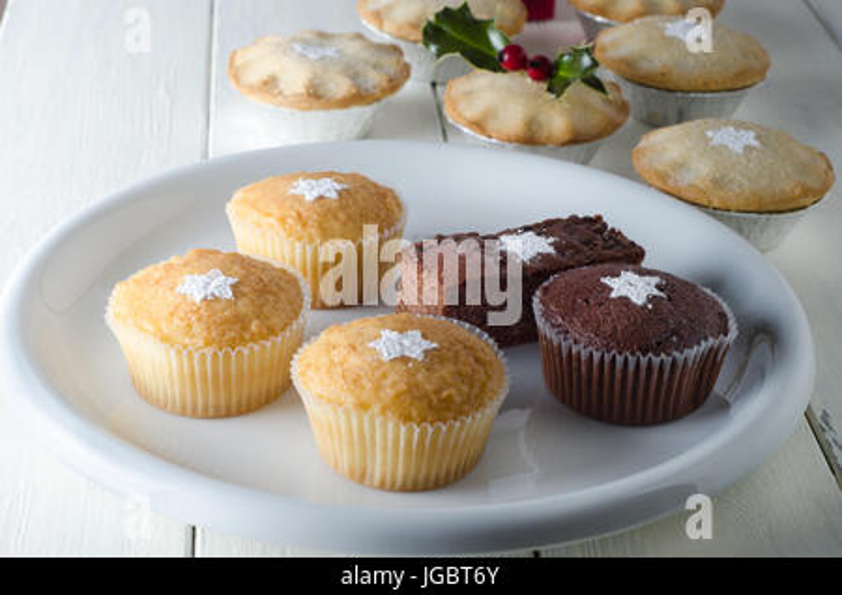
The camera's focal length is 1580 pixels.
The estimated width of the chocolate brownie is 40 mm.
The estimated width of the paper cupcake case at [399, 440] is 55 mm.
The estimated width of the vanilla cupcake at [401, 399] is 64 mm.
The estimated width of the chocolate cupcake at [631, 343] is 64 mm.
The estimated length of the icing sugar star at [401, 345] is 21 mm.
The longest measurement of the chocolate brownie is around 87 mm.
From the viewpoint of this photo, the chocolate brownie is 573 mm away.
